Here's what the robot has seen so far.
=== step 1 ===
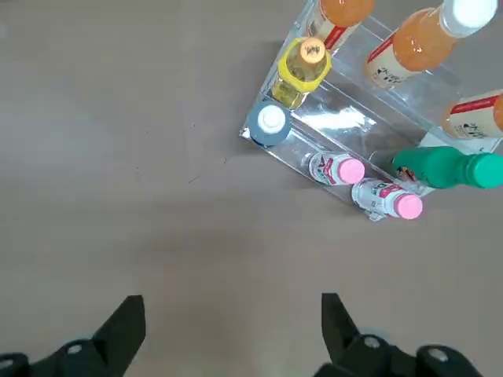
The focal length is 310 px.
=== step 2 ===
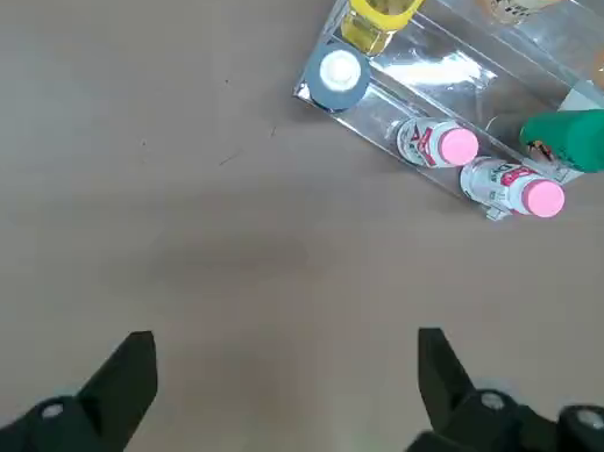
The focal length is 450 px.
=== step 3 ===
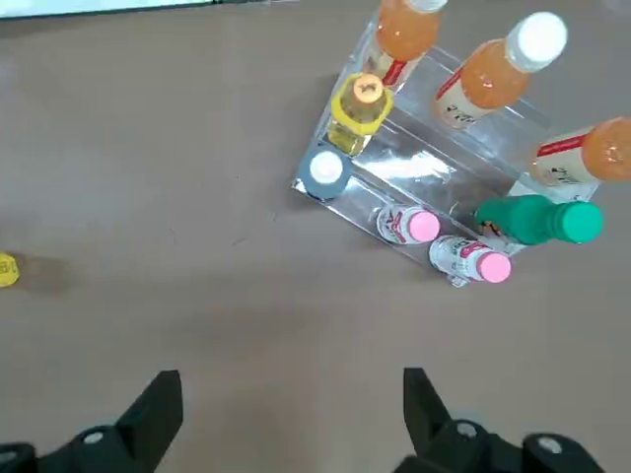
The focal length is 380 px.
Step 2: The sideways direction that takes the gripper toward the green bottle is right.
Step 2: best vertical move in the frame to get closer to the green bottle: up
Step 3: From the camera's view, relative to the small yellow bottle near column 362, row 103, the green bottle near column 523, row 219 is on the right.
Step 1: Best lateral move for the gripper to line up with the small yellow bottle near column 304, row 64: right.
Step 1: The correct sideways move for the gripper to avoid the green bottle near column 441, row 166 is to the left.
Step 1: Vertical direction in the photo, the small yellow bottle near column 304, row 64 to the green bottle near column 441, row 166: down.
